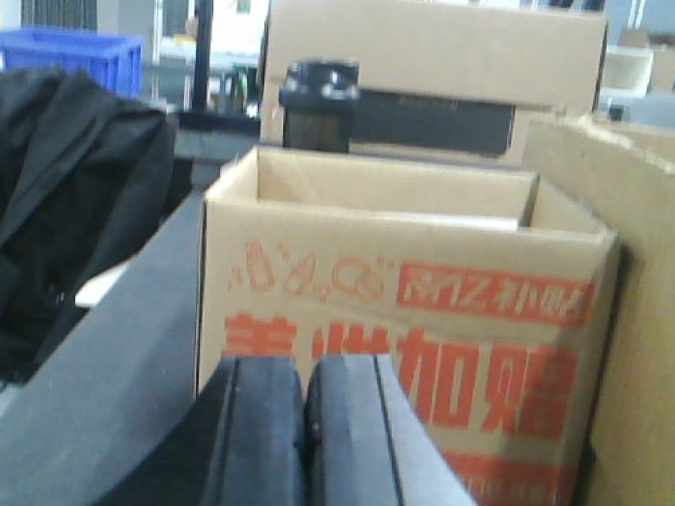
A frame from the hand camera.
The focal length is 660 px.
The distance between the lens and the spot at pixel (x=340, y=452) is 0.08 m.
Between the spot at pixel (x=575, y=87) and the spot at pixel (x=389, y=318), the distance is 0.74 m.
The spot at pixel (x=184, y=498) sits 0.07 m from the camera.
Depth-wise, the spot at pixel (x=575, y=87) exceeds the spot at pixel (x=570, y=129) by 0.54 m.
The depth of the spot at pixel (x=389, y=318) is 0.32 m.
Judging by eye, the spot at pixel (x=77, y=263) is 0.98 m from the camera.
The vector from the spot at pixel (x=577, y=395) to the spot at pixel (x=340, y=452) has a length of 0.29 m.
The depth of the spot at pixel (x=577, y=395) is 0.34 m.
